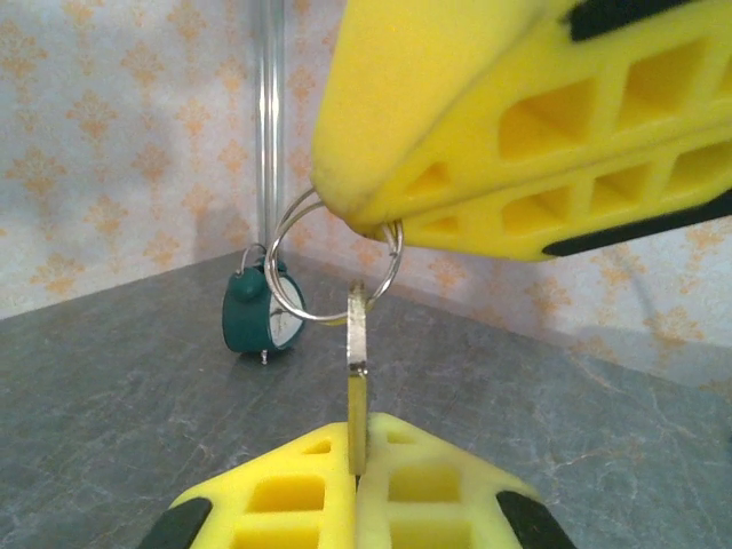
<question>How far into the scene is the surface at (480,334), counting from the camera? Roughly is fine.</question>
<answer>55 centimeters</answer>
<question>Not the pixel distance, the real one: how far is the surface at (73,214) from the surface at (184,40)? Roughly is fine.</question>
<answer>28 centimeters</answer>
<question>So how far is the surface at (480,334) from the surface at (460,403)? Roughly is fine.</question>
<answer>15 centimeters</answer>
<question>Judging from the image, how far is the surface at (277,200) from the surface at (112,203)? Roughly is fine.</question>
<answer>28 centimeters</answer>
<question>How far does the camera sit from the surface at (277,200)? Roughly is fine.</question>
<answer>80 centimeters</answer>
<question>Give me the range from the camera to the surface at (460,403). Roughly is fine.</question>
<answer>42 centimeters</answer>
